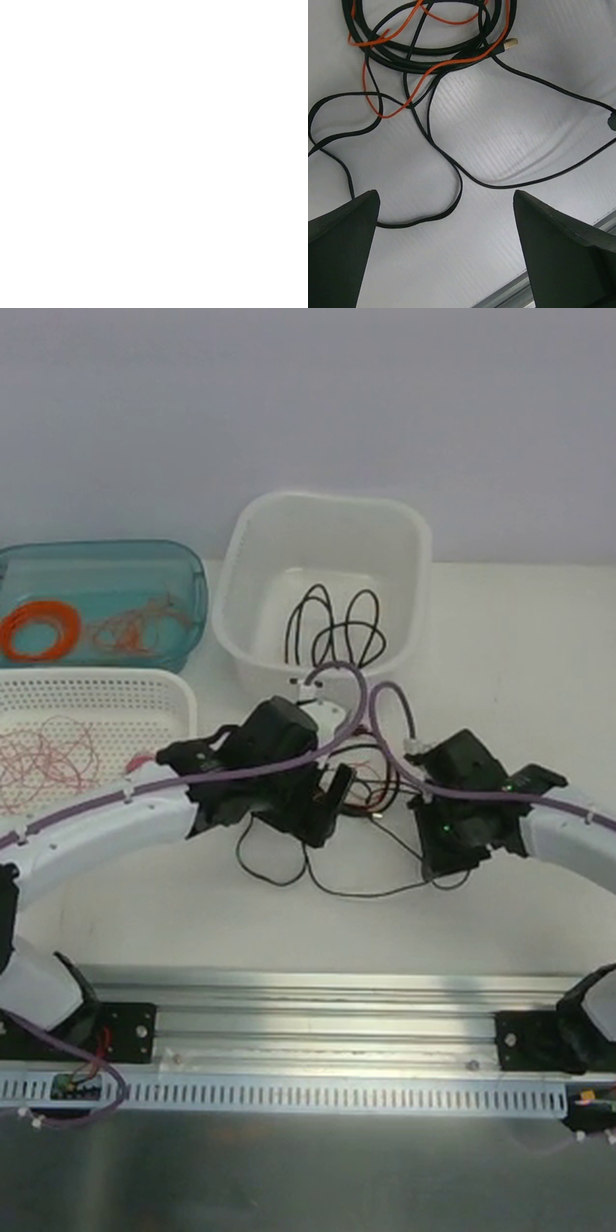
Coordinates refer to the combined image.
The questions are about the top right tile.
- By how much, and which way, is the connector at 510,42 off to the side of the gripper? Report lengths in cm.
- Maybe 5.4 centimeters right.
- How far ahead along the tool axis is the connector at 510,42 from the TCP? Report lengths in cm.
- About 14.0 centimeters along the axis.
